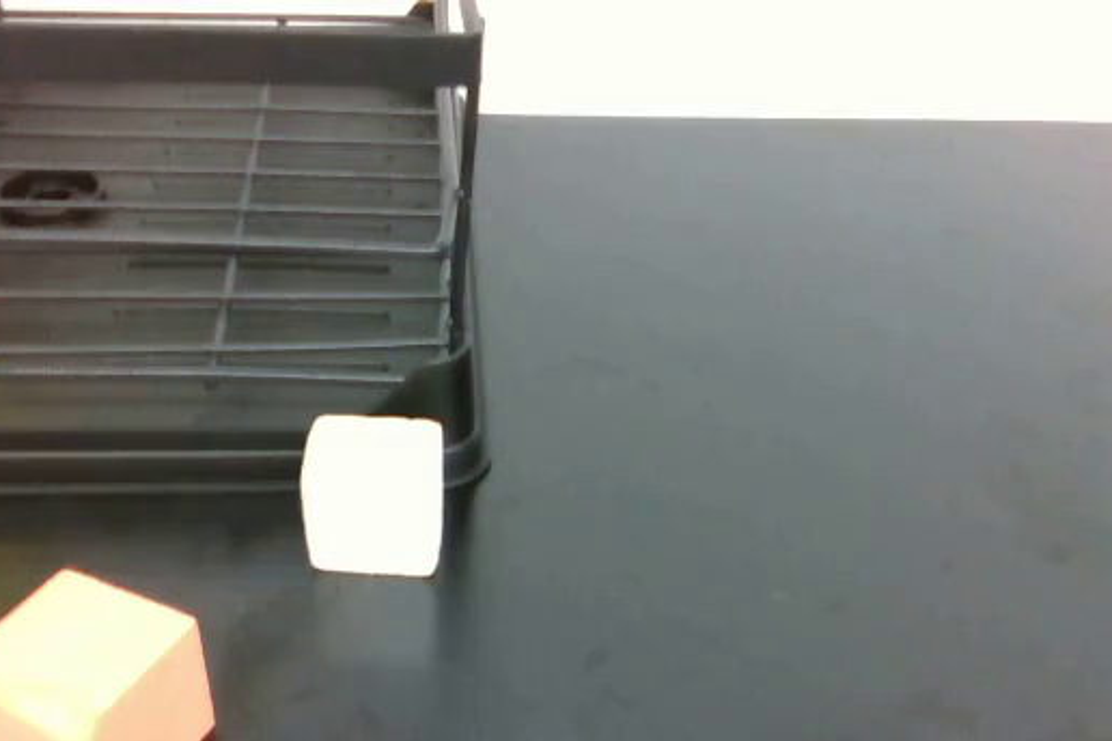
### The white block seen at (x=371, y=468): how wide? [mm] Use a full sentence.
For the white block seen at (x=371, y=468), the width is 38 millimetres.

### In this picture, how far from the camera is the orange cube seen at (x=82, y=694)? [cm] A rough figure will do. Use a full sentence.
From the viewpoint of this photo, the orange cube seen at (x=82, y=694) is 28 centimetres away.

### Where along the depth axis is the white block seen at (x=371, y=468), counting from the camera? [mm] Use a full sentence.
From where the picture was taken, the white block seen at (x=371, y=468) is about 361 millimetres away.

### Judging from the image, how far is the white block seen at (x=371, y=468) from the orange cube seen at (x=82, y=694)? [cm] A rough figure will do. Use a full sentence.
The white block seen at (x=371, y=468) and the orange cube seen at (x=82, y=694) sit about 11 centimetres from each other.

